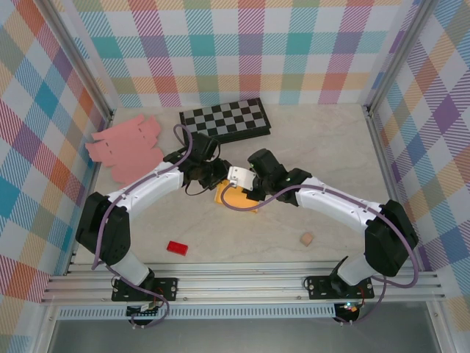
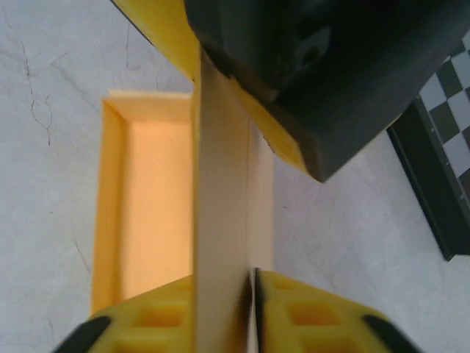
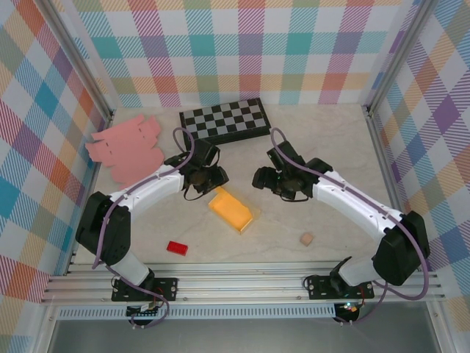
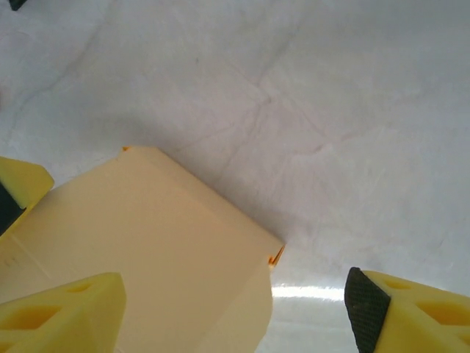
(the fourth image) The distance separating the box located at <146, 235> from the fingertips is 4.3in.
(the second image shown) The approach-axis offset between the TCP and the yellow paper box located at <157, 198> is 4.7in.
